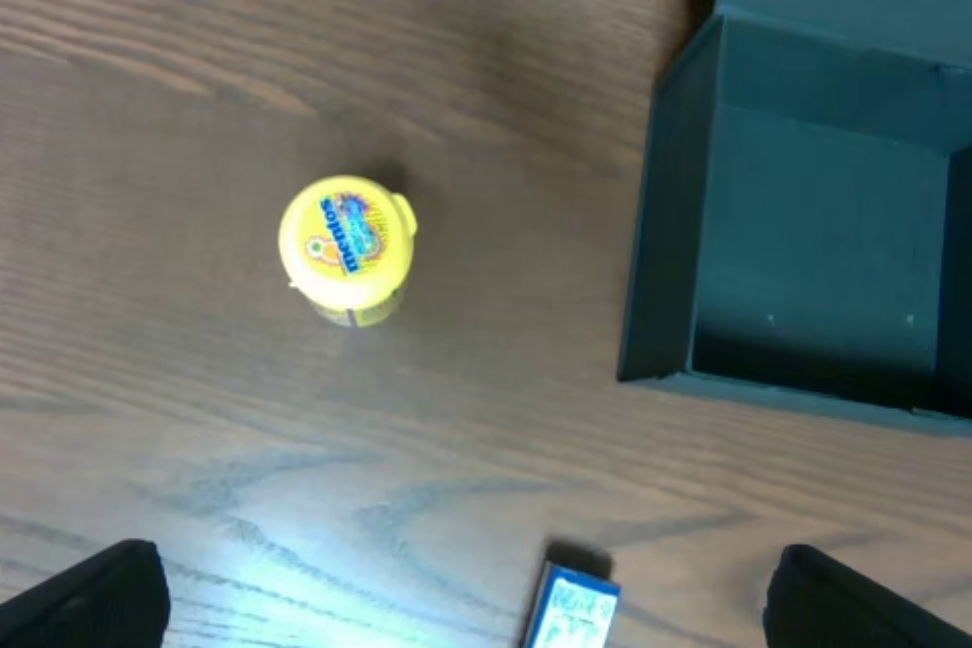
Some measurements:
Prompt: Looking at the picture, what's the actual width of the yellow round-lidded tub?
Response: I'd estimate 5.5 cm.

Prompt: Please report the distance between the lens and the yellow round-lidded tub.
Response: About 27.3 cm from the camera.

